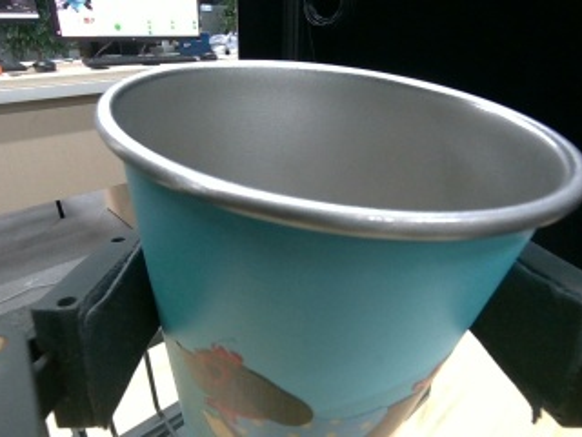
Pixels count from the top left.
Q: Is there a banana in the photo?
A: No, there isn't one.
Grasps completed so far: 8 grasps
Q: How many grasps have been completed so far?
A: 8 grasps
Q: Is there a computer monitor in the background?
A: Yes, at the upper left.
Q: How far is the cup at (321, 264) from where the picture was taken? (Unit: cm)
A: 4.9 cm
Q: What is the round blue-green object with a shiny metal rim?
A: A cup.
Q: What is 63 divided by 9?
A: 7
